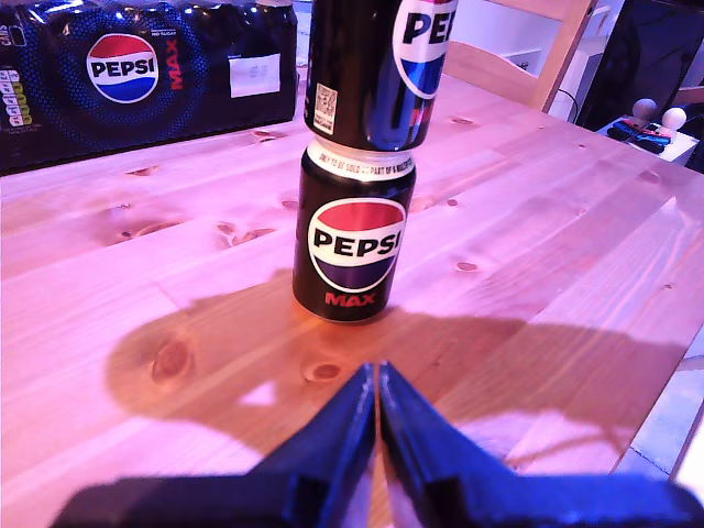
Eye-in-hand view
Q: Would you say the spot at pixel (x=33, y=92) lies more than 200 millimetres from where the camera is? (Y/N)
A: Y
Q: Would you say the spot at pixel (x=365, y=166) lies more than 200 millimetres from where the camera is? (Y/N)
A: Y
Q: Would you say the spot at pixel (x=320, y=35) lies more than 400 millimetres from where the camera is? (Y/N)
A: N
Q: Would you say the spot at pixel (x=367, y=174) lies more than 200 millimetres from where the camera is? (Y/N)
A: Y
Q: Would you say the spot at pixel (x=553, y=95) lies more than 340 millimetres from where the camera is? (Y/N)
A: Y
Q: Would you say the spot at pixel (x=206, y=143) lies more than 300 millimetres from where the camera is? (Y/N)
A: Y
